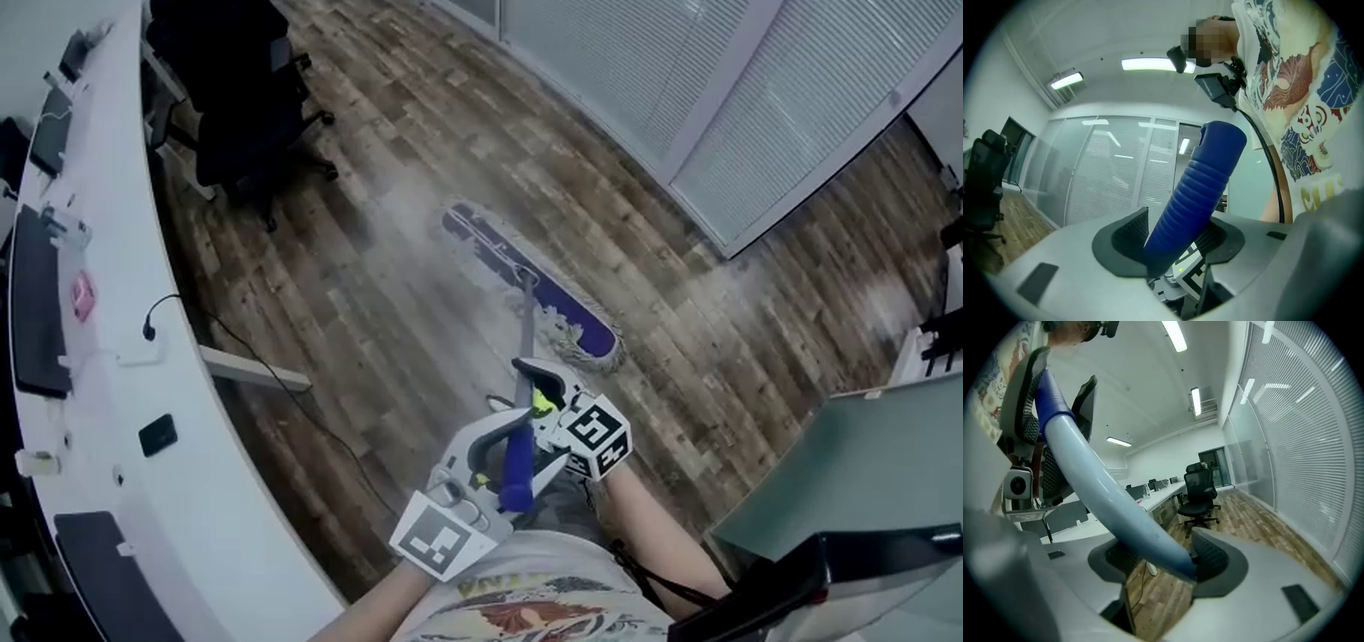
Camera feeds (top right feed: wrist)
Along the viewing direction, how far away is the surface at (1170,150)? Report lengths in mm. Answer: 1510 millimeters
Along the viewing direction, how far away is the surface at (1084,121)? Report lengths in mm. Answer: 1728 millimeters
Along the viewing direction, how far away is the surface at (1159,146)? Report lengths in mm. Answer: 1535 millimeters
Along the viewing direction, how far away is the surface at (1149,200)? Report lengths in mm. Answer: 1224 millimeters
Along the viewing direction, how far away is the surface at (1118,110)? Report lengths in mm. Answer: 1819 millimeters
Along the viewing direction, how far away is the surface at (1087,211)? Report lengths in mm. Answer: 1091 millimeters
